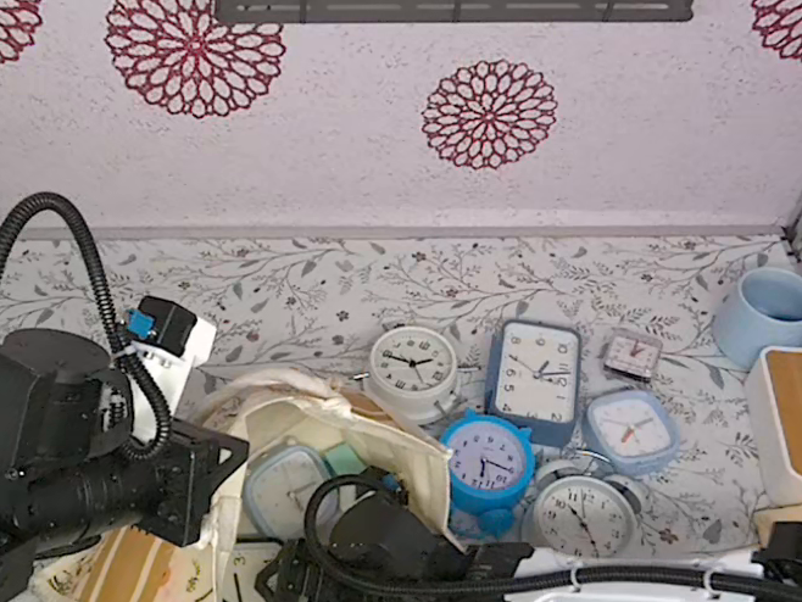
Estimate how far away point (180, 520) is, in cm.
55.2
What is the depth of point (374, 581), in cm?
66.6
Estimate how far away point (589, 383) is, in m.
1.081
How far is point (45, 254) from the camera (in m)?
1.212
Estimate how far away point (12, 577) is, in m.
0.461
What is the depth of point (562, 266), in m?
1.209
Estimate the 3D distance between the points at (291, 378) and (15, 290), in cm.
61.5
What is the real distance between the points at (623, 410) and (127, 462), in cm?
65.9
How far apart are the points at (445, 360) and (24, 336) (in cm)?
62.6
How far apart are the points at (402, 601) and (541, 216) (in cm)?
73.9
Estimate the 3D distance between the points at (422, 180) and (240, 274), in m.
0.277
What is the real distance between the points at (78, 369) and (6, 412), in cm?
4.3
